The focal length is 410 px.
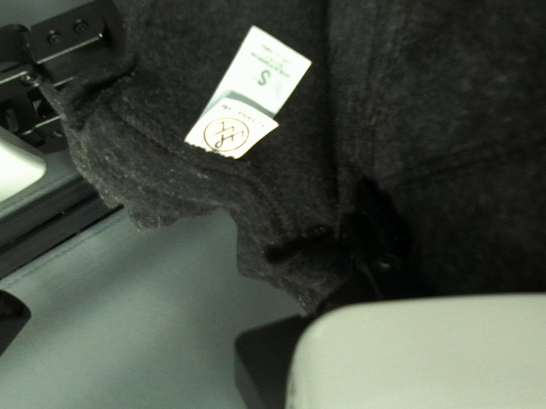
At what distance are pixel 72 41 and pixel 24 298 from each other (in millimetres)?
258

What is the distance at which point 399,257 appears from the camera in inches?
4.51

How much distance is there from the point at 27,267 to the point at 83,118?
0.256 metres

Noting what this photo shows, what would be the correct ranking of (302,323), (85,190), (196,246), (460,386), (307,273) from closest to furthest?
1. (460,386)
2. (302,323)
3. (307,273)
4. (85,190)
5. (196,246)

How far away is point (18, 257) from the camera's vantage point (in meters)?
0.335

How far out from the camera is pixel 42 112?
19.2 centimetres

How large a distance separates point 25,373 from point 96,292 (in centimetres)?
8.3

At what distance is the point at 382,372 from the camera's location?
66 millimetres

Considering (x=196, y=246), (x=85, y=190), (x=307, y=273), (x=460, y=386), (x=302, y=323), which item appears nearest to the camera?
(x=460, y=386)

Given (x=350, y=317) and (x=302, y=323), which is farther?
(x=302, y=323)

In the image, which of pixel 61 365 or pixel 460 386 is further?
pixel 61 365

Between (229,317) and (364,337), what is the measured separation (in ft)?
1.114

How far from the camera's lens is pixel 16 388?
0.306m

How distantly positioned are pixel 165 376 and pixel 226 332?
6.8cm

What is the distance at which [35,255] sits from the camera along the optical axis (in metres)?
0.342

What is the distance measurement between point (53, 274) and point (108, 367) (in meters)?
0.096

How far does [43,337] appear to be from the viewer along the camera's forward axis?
1.069 feet

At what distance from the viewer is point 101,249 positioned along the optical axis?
371 mm

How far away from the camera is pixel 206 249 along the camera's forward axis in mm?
411

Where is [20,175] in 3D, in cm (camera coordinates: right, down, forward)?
(-12.9, -1.5, 20.0)

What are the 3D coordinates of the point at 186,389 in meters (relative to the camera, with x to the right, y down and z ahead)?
(-0.077, 0.165, 0.355)

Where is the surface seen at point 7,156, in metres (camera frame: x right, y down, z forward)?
(-0.125, -0.023, 0.184)

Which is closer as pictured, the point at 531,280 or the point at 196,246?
the point at 531,280
